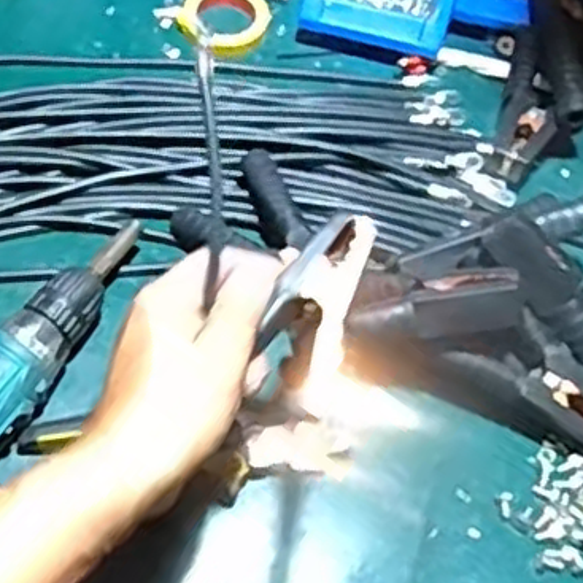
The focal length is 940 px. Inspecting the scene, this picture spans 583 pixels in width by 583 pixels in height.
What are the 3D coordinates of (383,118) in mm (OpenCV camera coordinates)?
(69, -134, 735)

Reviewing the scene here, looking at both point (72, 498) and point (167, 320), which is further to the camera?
point (167, 320)

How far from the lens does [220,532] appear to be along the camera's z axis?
568mm

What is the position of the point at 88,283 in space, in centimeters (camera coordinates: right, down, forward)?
(-13.1, -0.5, 59.7)

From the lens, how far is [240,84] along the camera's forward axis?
0.718 m

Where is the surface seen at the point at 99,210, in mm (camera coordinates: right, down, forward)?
(-141, -59, 677)

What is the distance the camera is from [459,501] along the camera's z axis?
0.607 metres

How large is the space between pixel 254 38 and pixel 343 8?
0.074m

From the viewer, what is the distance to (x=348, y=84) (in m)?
0.758

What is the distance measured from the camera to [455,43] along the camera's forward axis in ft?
2.616

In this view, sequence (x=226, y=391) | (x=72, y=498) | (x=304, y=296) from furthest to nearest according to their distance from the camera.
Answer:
(x=304, y=296) → (x=226, y=391) → (x=72, y=498)

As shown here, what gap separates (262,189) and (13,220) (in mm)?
181

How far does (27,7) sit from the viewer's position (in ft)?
2.507

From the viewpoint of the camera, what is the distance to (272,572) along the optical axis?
566mm

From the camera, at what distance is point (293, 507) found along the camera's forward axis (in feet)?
1.929

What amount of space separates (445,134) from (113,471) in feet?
1.404

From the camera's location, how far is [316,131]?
2.332ft

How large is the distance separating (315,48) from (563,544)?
0.419 m

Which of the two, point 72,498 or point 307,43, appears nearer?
point 72,498

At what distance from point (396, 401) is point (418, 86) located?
0.888 feet

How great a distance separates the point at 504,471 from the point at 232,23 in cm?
40.2

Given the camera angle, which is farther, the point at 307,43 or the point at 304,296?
the point at 307,43

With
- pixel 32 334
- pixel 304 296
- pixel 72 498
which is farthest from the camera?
pixel 32 334
